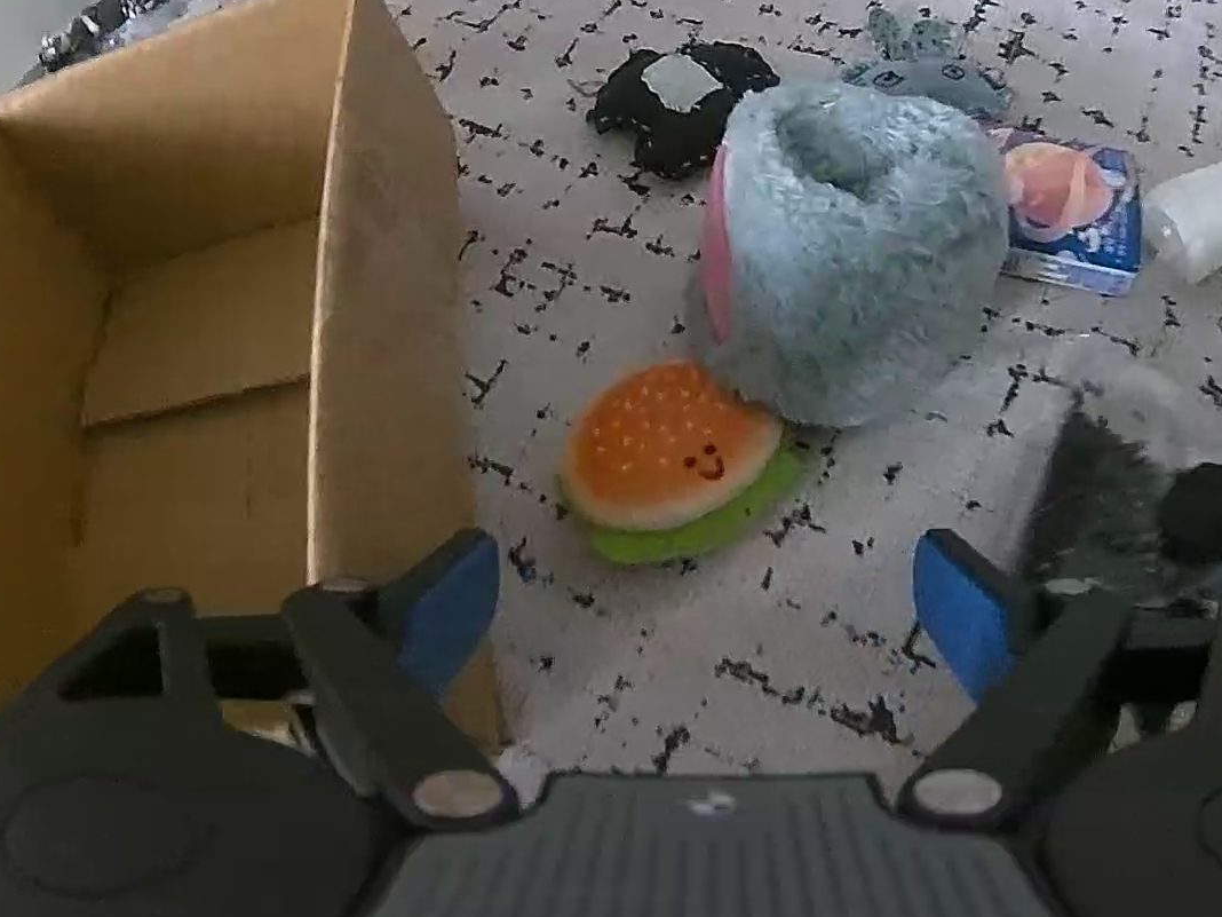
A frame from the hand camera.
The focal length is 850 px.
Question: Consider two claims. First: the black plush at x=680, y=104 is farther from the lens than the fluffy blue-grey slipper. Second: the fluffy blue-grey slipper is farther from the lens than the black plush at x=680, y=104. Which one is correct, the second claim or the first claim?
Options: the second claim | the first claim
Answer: the first claim

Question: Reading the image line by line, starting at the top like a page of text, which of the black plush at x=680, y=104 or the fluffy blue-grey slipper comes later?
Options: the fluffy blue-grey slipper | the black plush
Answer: the fluffy blue-grey slipper

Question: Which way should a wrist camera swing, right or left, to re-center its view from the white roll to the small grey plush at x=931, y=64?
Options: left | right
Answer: left

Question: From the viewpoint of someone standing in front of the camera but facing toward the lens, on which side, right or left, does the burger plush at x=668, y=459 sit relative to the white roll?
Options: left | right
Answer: right

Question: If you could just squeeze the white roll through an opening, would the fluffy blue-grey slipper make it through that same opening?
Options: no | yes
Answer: no

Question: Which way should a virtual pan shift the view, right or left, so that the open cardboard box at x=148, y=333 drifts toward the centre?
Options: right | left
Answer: left

